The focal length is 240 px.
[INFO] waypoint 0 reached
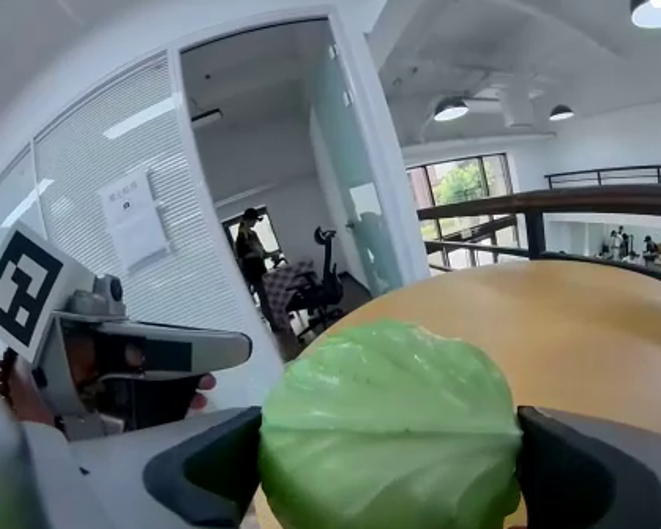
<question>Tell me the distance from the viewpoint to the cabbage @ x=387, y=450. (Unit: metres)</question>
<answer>0.06 m</answer>
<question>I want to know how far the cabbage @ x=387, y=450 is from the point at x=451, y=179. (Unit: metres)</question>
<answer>5.98 m</answer>
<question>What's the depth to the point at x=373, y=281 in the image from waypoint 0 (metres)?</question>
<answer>2.08 m</answer>
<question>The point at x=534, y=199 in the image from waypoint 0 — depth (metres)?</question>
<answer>0.63 m</answer>
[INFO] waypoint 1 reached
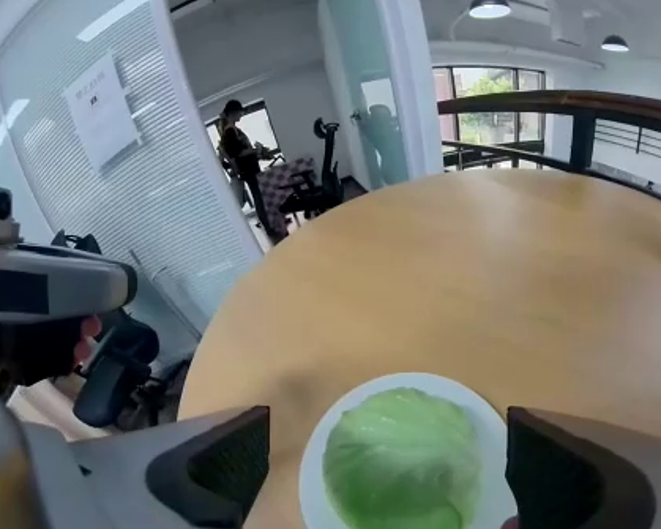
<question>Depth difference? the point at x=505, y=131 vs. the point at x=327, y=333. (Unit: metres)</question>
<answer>3.83 m</answer>
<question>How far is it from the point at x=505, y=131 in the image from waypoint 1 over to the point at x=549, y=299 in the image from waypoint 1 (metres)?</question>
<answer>6.09 m</answer>
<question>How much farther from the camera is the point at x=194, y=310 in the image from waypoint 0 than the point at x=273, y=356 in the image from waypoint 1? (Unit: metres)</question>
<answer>1.01 m</answer>
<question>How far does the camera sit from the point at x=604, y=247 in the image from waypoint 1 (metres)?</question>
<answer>0.20 m</answer>
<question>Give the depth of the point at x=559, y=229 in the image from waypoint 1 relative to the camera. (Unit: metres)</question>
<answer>0.26 m</answer>
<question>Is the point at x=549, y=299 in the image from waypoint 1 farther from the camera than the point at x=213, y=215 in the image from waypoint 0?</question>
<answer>no</answer>
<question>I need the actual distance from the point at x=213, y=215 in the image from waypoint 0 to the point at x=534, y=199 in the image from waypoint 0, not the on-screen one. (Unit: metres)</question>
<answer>1.42 m</answer>
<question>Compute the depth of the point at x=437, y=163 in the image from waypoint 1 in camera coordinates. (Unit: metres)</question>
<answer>1.10 m</answer>
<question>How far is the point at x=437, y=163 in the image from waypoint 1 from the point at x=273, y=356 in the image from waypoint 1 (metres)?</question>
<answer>1.20 m</answer>
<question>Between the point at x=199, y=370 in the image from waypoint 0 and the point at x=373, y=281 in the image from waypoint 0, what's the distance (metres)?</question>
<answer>1.98 m</answer>
